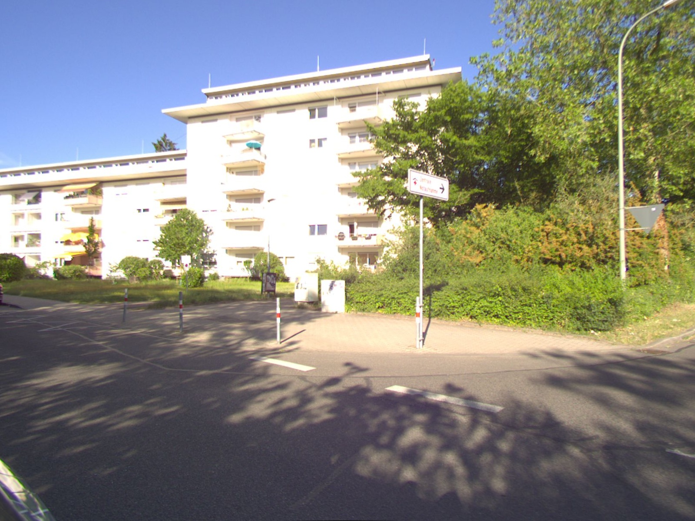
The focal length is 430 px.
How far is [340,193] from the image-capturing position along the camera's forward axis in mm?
40944

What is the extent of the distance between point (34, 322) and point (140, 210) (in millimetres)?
38378

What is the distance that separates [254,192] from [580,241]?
108 ft

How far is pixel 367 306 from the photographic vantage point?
14.2 meters

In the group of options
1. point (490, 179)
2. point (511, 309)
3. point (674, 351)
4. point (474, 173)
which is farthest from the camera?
point (490, 179)

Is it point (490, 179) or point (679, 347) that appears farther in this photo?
point (490, 179)

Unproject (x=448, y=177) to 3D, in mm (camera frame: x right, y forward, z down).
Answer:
(5984, 25711, -4769)

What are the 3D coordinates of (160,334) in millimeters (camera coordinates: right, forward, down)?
(-4864, 11266, 1860)

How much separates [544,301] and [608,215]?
20.0 ft

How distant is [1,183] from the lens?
60.0m

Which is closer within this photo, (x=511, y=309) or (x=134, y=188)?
(x=511, y=309)

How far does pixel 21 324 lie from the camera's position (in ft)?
48.3

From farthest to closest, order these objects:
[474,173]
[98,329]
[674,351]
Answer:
[474,173]
[98,329]
[674,351]

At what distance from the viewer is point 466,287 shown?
12676mm

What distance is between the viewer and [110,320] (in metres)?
15.2

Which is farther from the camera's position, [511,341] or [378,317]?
[378,317]

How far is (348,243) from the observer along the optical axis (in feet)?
128

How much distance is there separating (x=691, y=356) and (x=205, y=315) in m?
14.0

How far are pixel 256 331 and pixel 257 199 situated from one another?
3406 centimetres

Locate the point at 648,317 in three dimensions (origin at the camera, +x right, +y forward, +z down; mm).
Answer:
(8048, 11594, 1492)

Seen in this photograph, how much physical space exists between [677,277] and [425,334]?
12019 millimetres

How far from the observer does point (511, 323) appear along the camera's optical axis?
11.2 meters

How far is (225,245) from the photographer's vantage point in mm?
44609
